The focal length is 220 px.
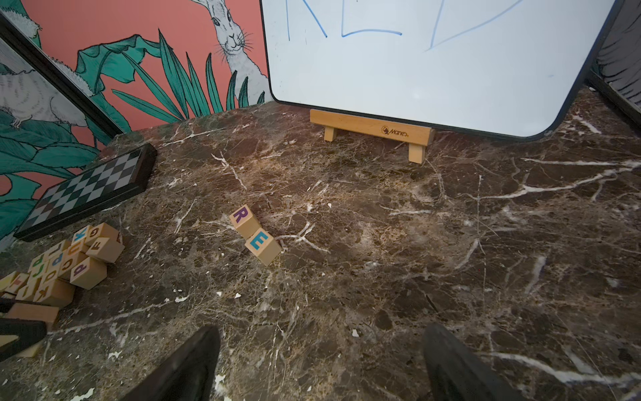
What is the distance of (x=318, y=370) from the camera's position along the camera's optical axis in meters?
0.213

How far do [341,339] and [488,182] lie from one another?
247 millimetres

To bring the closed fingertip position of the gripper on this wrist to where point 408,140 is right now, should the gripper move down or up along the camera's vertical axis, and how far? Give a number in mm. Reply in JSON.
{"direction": "up", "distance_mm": 130}

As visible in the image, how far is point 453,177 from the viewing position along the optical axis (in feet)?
0.971

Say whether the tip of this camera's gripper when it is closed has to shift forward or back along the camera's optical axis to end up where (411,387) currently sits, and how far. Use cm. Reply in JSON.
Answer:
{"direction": "forward", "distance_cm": 9.3}

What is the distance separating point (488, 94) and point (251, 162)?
0.375 metres

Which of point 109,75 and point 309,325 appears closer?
point 309,325

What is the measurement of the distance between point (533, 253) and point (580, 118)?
8.37 inches

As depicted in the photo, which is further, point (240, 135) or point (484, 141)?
point (240, 135)

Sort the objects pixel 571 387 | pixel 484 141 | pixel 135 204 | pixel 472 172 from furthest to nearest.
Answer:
pixel 135 204
pixel 484 141
pixel 472 172
pixel 571 387

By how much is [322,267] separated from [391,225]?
0.098 m

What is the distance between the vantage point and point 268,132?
492 millimetres

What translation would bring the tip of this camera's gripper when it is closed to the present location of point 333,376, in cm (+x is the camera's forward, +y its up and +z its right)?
(11.2, -9.5, 1.5)

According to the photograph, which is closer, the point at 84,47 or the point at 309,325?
the point at 309,325

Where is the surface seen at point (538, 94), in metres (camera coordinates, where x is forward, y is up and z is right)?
(0.217, 0.101, 0.215)

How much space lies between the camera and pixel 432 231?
0.262 m

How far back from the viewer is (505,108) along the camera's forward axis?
237 mm

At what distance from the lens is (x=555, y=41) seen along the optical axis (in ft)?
0.651

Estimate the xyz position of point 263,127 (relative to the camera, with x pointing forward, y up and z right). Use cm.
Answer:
(51.1, 16.7, -12.3)

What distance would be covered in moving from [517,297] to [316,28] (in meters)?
0.394

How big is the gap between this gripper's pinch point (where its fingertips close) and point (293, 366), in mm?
160

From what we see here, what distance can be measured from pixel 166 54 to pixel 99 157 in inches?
14.90

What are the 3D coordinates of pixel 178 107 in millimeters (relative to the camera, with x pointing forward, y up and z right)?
(660, 271, -408)

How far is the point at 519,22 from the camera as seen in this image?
0.207m

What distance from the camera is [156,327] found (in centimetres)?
28.8

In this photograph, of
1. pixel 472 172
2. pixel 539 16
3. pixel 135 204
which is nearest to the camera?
pixel 539 16

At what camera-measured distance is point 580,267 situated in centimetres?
20.4
